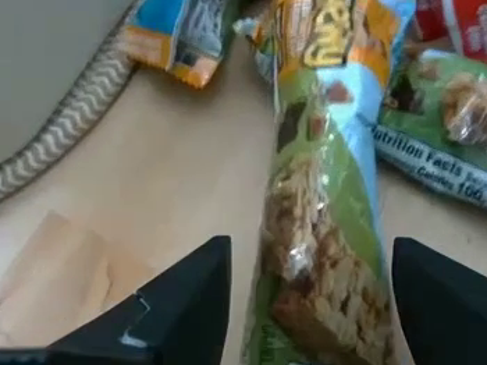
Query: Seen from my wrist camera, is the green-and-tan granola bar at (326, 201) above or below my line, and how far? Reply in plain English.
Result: Should be 0.6 in up.
